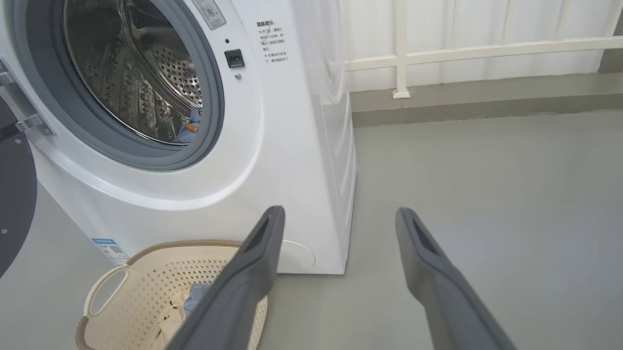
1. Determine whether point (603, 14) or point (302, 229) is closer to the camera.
The closer one is point (302, 229).
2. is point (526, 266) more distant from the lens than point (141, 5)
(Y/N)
N
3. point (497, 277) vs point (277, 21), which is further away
My answer is point (497, 277).
